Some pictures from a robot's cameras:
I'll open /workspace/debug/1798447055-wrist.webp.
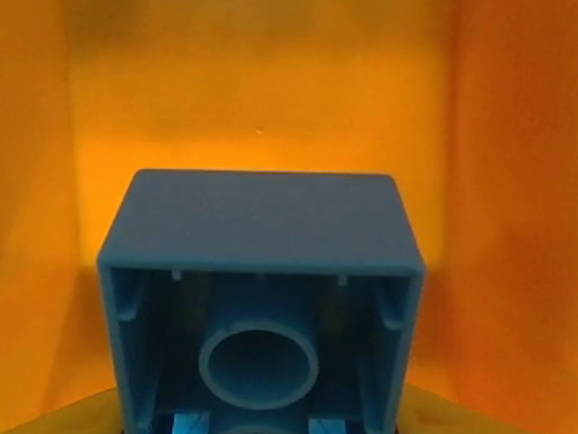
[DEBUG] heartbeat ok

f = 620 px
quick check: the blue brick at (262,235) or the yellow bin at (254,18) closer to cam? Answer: That would be the blue brick.
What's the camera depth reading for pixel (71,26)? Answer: That's 154 millimeters.
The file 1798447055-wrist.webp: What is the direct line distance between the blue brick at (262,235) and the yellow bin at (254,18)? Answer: Approximately 106 millimeters.
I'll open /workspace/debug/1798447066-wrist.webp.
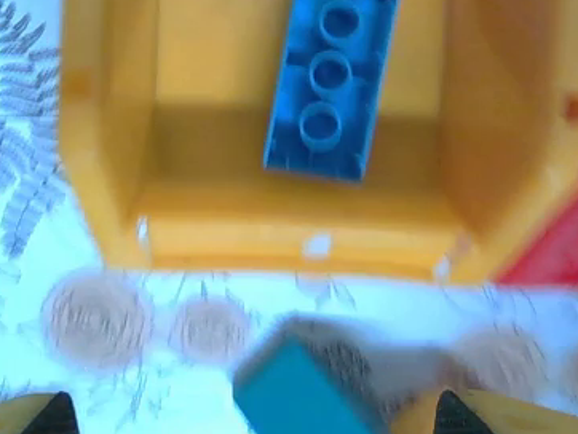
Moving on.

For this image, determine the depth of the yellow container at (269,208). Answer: About 182 millimeters from the camera.
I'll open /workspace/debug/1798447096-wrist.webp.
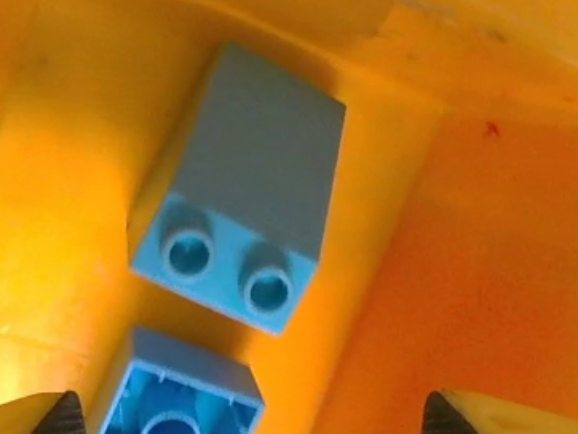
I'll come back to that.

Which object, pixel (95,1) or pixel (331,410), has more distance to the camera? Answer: It's pixel (331,410).
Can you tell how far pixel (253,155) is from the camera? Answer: Pixel (253,155) sits about 119 millimeters away.
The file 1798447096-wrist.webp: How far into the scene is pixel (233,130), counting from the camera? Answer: The camera is 120 millimeters from pixel (233,130).
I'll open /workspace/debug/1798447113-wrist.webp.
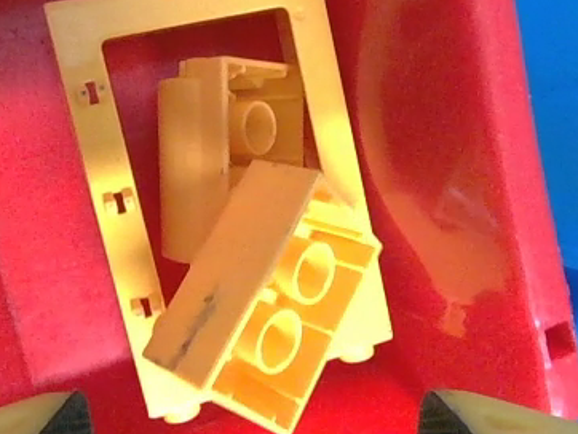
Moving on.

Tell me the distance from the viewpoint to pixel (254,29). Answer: About 158 millimeters from the camera.
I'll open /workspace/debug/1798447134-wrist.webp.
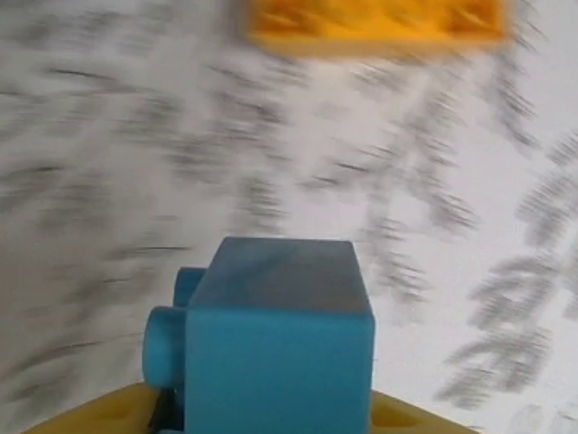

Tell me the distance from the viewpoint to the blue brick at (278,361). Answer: About 61 millimeters.
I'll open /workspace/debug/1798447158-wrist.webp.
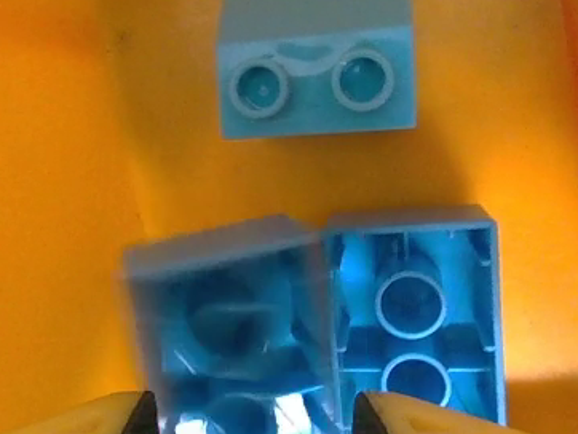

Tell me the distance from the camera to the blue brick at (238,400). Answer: I'd say 102 millimeters.
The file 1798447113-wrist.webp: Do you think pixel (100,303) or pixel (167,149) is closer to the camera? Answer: Pixel (167,149) is in front.
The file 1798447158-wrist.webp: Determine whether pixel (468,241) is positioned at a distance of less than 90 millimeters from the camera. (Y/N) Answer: N
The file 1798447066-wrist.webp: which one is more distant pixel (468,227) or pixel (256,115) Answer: Farther: pixel (256,115)
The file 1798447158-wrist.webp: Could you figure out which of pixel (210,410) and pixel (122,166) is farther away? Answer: Pixel (122,166).
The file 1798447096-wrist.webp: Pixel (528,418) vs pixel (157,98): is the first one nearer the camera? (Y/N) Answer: Y
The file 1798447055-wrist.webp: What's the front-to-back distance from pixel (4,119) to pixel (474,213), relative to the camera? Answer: The gap is 23 millimeters.
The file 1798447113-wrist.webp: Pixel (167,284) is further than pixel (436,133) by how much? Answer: Pixel (167,284) is 21 millimeters farther back.
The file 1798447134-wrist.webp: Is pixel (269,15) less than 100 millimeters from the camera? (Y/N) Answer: N
